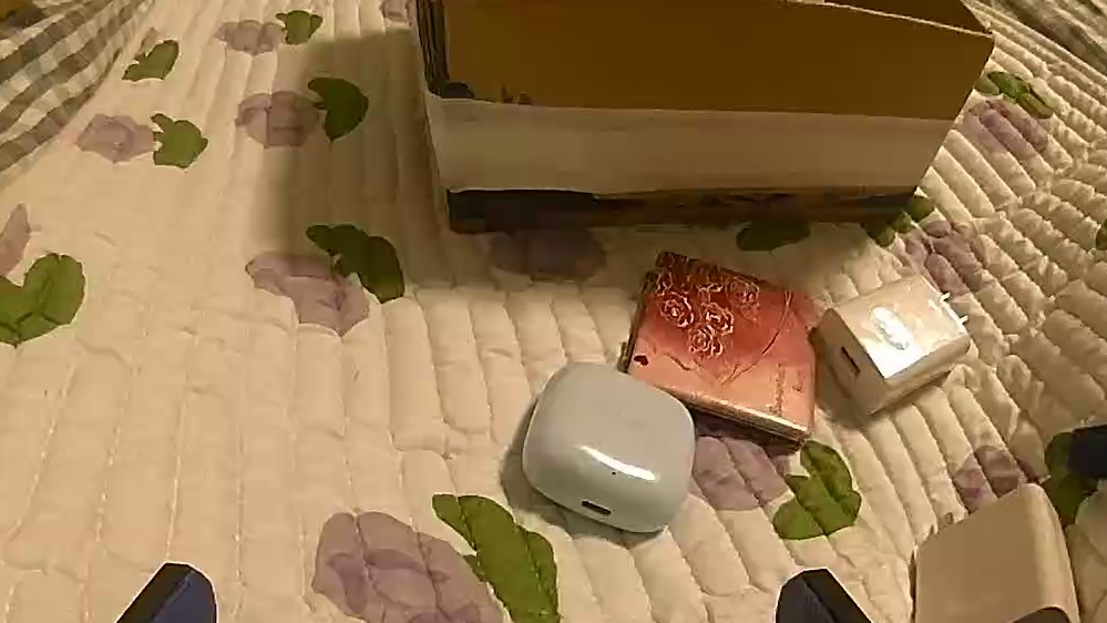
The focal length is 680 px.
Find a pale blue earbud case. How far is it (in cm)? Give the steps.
Pixel: (607, 447)
Opposite edges: (533, 410), (689, 490)
Span in the image = √((689 - 533)² + (490 - 410)²) = 175 px
Actual span ≈ 5.0 cm
Depth = focal length × actual span / span in the image = 680 × 5.0 / 175 = 19.4 cm
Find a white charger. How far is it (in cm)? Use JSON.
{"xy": [893, 341], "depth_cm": 21.4}
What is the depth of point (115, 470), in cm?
12.8
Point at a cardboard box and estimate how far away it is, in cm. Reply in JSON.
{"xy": [699, 53], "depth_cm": 19.9}
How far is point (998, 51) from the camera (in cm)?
28.7
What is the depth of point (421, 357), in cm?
21.3
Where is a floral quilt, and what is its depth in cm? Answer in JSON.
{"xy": [256, 508], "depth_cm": 14.3}
